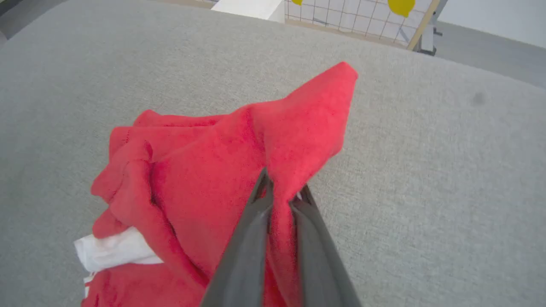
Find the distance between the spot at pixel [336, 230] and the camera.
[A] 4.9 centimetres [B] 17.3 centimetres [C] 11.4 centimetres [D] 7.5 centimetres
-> B
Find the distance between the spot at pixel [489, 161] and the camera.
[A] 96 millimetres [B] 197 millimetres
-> B
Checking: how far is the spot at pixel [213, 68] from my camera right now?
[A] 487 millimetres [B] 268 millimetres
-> B
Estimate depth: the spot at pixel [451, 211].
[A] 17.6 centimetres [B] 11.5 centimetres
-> A
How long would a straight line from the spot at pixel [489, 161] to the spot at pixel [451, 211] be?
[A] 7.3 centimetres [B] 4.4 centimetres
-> A
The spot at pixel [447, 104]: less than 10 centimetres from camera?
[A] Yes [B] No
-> B
